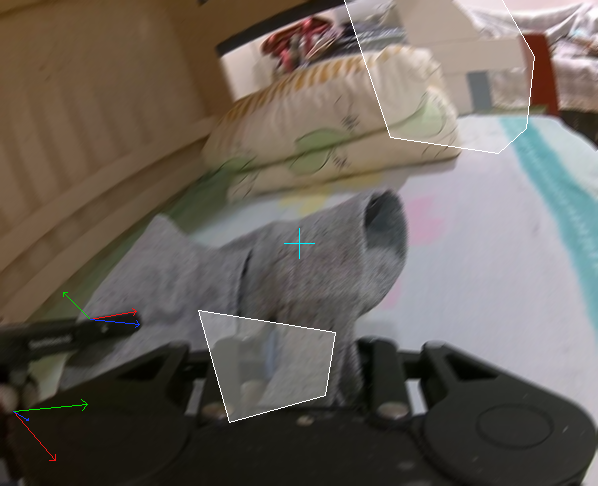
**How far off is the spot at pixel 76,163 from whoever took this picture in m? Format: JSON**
{"answer_m": 0.794}

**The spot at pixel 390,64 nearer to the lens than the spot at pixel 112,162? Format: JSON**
{"answer": true}

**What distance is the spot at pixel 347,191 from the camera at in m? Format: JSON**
{"answer_m": 0.639}

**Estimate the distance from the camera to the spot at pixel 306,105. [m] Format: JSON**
{"answer_m": 0.665}

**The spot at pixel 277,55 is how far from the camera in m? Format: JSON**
{"answer_m": 1.583}

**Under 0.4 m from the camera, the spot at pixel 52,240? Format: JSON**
{"answer": false}

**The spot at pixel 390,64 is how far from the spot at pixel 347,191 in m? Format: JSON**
{"answer_m": 0.306}

